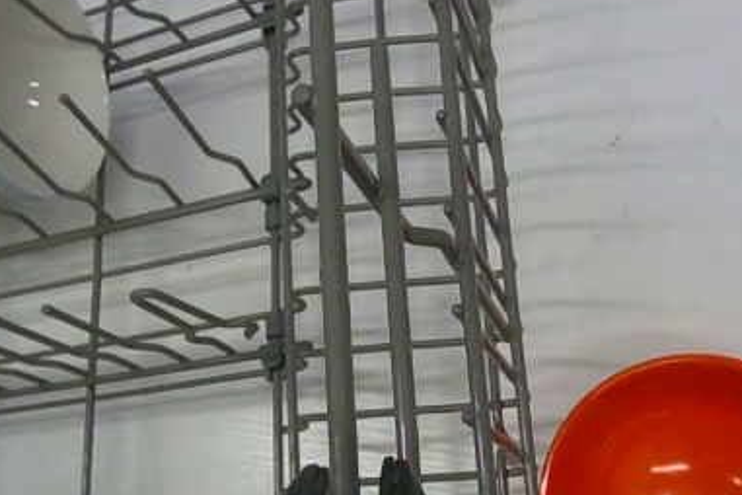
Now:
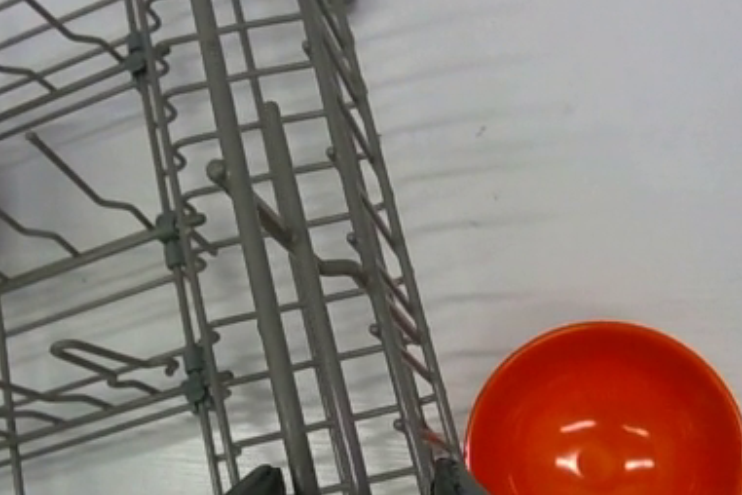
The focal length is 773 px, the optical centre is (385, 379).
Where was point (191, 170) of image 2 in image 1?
[303, 132]
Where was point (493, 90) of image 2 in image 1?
[636, 90]
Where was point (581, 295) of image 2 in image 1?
[697, 322]
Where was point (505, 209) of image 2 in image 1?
[628, 218]
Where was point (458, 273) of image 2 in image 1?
[566, 280]
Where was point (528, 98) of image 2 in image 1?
[673, 103]
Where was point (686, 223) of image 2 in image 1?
out of view
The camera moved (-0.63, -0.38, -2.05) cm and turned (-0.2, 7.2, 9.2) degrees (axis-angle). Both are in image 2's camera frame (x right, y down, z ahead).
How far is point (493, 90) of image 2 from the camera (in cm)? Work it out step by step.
In image 1: (636, 90)
Lens distortion: small
Without the rotation = (636, 90) rotated by (0.2, -7.2, -9.2) degrees = (485, 67)
Disparity in y = 67 − 90 = -23 px
Pixels from centre = 67 − 379 = -312 px
Depth = (focal length × move down − pixels from centre × move ahead) / disparity = (773 × (-0.38) − (-312) × (-2.05)) / (-23) = (-293.74 − 639.6) / (-23) = -933.34 / (-23) = 40.6 cm
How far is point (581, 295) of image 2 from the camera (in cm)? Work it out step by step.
In image 1: (697, 322)
Lens distortion: small
Without the rotation = (697, 322) rotated by (0.2, -7.2, -9.2) degrees = (577, 282)
Disparity in y = 282 − 295 = -13 px
Pixels from centre = 282 − 379 = -97 px
Depth = (focal length × move down − pixels from centre × move ahead) / disparity = (773 × (-0.38) − (-97) × (-2.05)) / (-13) = (-293.74 − 198.85) / (-13) = -492.59 / (-13) = 37.9 cm
